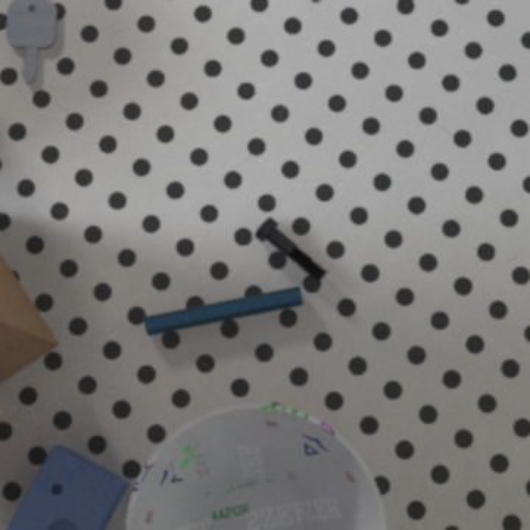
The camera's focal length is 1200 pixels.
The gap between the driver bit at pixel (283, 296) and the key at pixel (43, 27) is 12.9 cm.
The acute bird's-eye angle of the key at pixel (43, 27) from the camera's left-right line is 88°.
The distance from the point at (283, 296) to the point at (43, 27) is 17.9 cm.
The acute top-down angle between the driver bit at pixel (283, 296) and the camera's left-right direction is 11°.
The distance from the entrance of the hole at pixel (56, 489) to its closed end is 0.6 cm.
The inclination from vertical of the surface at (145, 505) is 28°.
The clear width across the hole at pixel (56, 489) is 0.5 cm.
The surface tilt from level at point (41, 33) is 0°.
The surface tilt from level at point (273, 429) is 59°.
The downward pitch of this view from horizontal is 82°.
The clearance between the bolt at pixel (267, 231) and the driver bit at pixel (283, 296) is 0.7 cm.
